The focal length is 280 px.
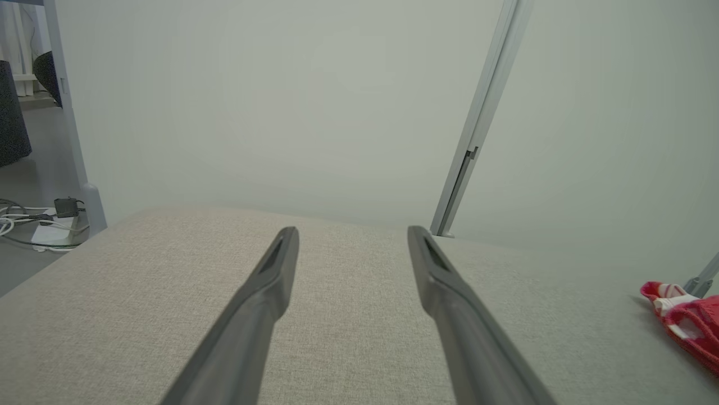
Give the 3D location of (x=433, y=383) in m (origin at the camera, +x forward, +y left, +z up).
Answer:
(0.236, -0.066, -0.148)

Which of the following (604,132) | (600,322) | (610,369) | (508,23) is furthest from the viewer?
(604,132)

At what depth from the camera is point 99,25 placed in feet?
1.849

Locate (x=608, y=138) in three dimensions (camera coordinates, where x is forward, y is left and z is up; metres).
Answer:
(0.723, -0.683, 0.207)

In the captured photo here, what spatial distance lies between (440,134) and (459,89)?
114 mm

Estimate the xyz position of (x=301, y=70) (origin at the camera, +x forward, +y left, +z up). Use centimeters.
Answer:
(63.3, 13.2, 33.4)

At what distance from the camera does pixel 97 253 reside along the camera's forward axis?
0.324 meters

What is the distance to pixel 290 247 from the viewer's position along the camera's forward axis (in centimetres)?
9.5

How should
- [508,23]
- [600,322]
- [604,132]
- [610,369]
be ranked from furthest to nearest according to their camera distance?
[604,132] → [508,23] → [600,322] → [610,369]

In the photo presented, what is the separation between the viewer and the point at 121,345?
219mm

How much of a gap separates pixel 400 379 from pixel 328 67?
63.4 cm

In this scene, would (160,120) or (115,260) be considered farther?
(160,120)

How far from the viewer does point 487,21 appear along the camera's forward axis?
60.5 cm

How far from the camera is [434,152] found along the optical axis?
72.9 centimetres

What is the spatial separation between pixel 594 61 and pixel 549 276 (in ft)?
1.928

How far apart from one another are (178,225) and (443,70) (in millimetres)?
638

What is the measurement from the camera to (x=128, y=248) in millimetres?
339

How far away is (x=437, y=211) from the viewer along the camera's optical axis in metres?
0.805

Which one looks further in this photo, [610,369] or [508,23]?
[508,23]

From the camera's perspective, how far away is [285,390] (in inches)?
8.26

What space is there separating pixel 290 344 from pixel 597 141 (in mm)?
920

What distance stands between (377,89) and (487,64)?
0.269m

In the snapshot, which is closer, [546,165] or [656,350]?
[656,350]
